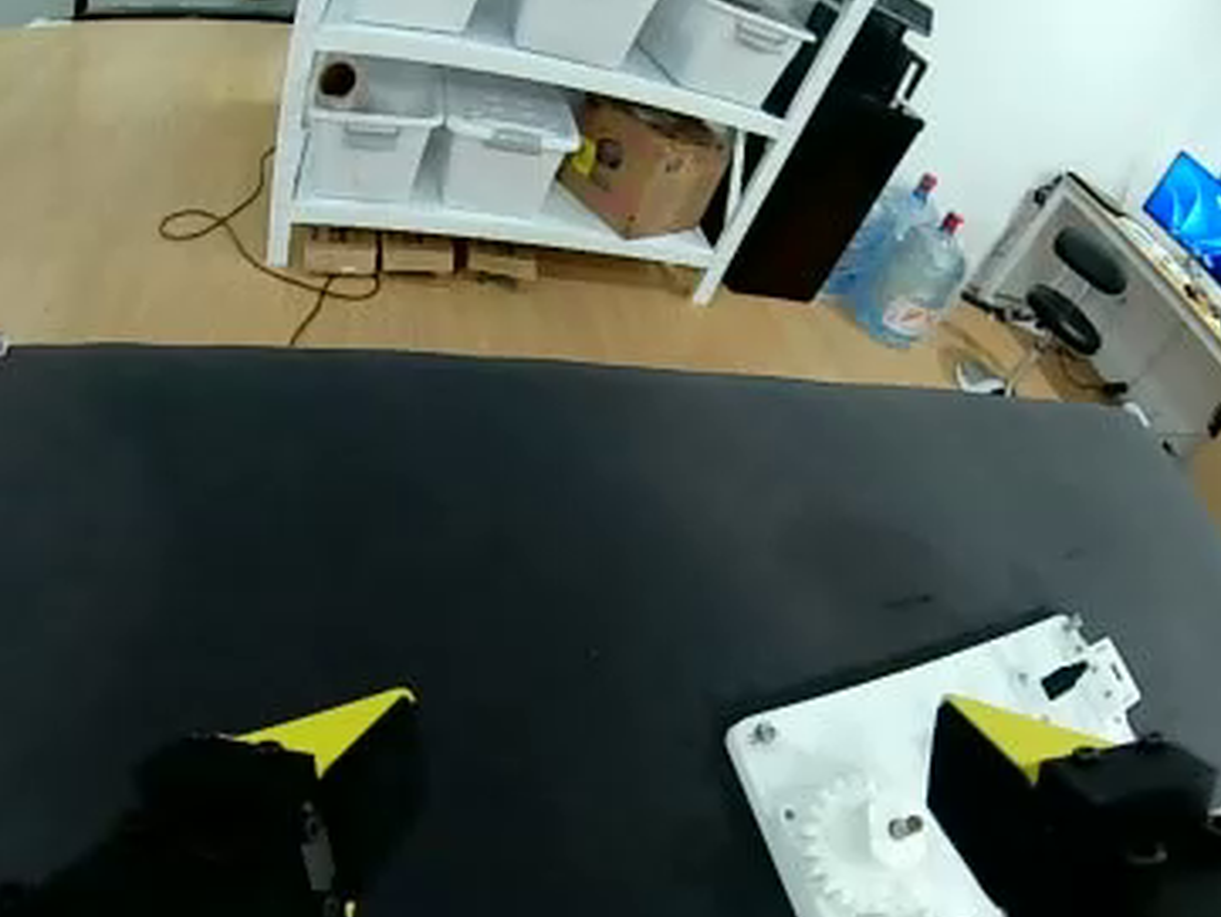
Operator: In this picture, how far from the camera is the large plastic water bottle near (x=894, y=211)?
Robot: 2029mm.
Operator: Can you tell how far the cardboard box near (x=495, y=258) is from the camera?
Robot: 1544mm.
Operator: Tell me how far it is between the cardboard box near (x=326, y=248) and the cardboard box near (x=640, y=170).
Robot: 722mm.
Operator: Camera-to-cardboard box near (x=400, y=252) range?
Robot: 1446mm.
